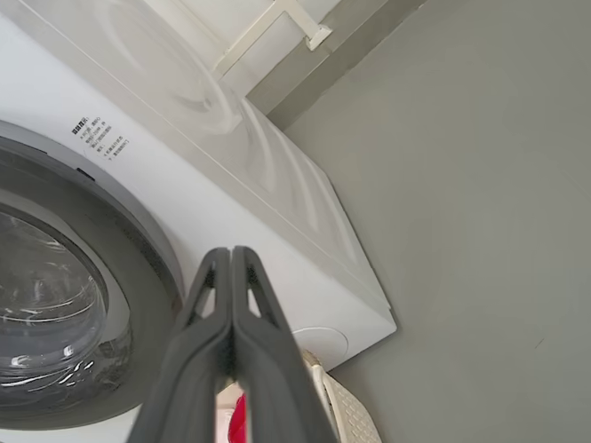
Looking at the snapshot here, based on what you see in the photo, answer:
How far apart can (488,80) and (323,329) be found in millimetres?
564

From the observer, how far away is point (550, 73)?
76.6cm

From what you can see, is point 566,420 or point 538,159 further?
point 538,159

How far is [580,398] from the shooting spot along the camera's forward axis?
0.48m

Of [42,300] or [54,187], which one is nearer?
[54,187]

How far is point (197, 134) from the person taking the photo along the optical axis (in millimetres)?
503

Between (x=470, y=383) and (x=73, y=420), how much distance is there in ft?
1.78

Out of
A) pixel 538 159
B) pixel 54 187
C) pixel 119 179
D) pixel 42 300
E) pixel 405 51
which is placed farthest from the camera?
pixel 405 51

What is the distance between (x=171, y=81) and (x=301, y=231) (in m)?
0.26

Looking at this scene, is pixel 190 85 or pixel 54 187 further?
pixel 190 85

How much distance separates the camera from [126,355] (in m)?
0.54

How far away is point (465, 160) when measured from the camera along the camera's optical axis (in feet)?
2.55

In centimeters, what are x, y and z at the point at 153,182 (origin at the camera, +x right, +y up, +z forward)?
(-14.8, 4.1, 43.8)

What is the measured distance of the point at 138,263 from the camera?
0.45 m

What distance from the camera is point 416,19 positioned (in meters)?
1.17

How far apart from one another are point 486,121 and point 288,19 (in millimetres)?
822

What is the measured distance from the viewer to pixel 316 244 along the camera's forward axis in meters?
0.59

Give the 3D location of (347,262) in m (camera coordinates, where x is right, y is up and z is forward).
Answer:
(0.071, -0.059, 0.647)

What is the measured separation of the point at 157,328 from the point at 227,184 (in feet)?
0.65

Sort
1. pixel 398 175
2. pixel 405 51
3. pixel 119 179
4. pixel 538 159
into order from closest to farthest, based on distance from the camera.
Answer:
pixel 119 179 < pixel 538 159 < pixel 398 175 < pixel 405 51

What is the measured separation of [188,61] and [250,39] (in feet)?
2.12

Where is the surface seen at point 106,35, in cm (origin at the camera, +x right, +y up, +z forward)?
(-21.8, 21.7, 47.7)

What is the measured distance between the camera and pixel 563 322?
532mm
